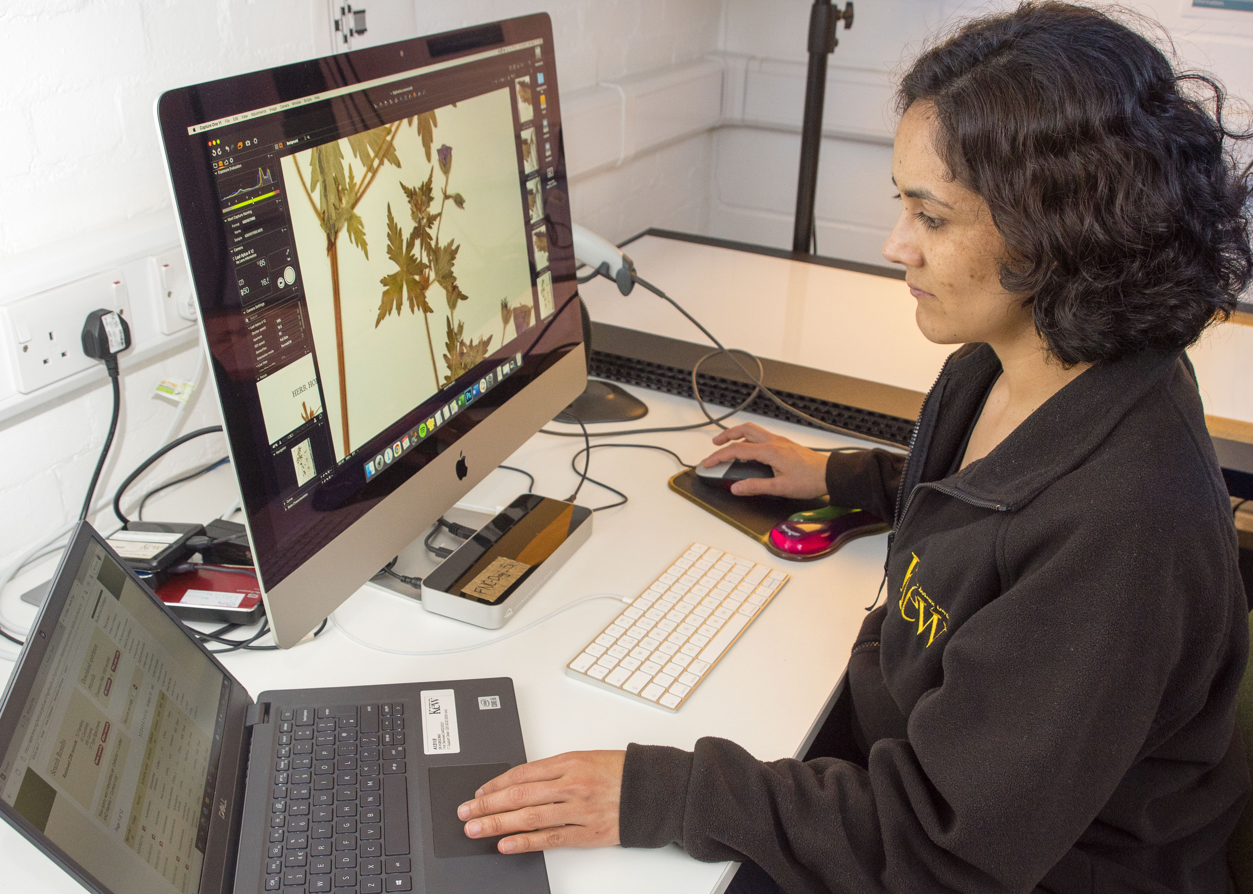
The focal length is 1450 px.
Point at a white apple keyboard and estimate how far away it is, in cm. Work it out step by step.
Location: (678, 626)
Edge pixels: (600, 686), (768, 566)
Apparent size = √((768 − 600)² + (686 − 566)²) = 206 px
Physical size ≈ 19.3 cm
Distance from the camera = focal length × physical size / apparent size = 1450 × 19.3 / 206 = 135.8 cm
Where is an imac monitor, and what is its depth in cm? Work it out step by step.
Location: (377, 290)
Edge pixels: (297, 641), (417, 39)
Apparent size = √((417 − 297)² + (641 − 39)²) = 614 px
Physical size ≈ 52.7 cm
Distance from the camera = focal length × physical size / apparent size = 1450 × 52.7 / 614 = 124.5 cm
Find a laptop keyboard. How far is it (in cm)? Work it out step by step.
Location: (340, 803)
Edge pixels: (335, 893), (345, 705)
Apparent size = √((345 − 335)² + (893 − 705)²) = 188 px
Physical size ≈ 14.6 cm
Distance from the camera = focal length × physical size / apparent size = 1450 × 14.6 / 188 = 112.6 cm
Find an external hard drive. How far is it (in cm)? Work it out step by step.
Location: (506, 560)
Edge pixels: (435, 612), (585, 507)
Apparent size = √((585 − 435)² + (612 − 507)²) = 183 px
Physical size ≈ 17.9 cm
Distance from the camera = focal length × physical size / apparent size = 1450 × 17.9 / 183 = 141.8 cm
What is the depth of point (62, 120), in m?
1.390
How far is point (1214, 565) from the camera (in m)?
1.109
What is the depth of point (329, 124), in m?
1.177
